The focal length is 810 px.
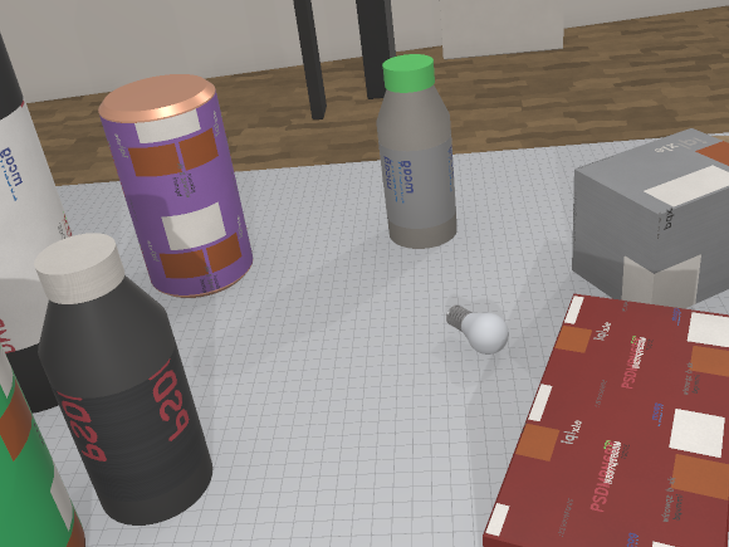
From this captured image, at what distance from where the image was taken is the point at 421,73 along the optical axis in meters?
0.46

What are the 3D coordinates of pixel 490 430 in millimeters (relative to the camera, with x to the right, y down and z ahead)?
(59, 73, 374)

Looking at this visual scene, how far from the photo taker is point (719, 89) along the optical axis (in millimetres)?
2672

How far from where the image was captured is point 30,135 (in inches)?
15.10

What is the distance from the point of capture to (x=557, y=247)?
500 mm

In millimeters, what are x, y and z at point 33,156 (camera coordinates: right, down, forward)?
(-156, -55, 384)

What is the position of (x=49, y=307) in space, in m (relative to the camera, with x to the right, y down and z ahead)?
(-0.120, 0.013, 0.311)

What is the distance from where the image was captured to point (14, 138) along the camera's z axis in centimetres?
37.0

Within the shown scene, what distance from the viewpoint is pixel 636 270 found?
1.375ft

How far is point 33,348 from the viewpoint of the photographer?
407 mm

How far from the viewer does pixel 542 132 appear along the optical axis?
254.6cm

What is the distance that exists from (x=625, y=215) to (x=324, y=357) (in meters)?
0.17

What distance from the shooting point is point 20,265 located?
15.23 inches

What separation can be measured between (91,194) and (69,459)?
0.31 metres
